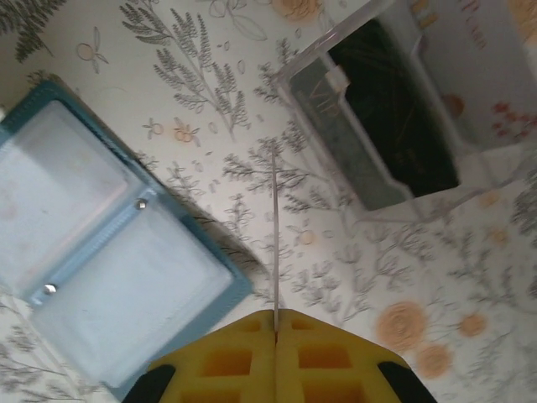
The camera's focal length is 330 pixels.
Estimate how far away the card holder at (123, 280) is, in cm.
18.7
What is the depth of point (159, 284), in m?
0.179
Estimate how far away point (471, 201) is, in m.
0.216
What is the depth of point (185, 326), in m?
0.179
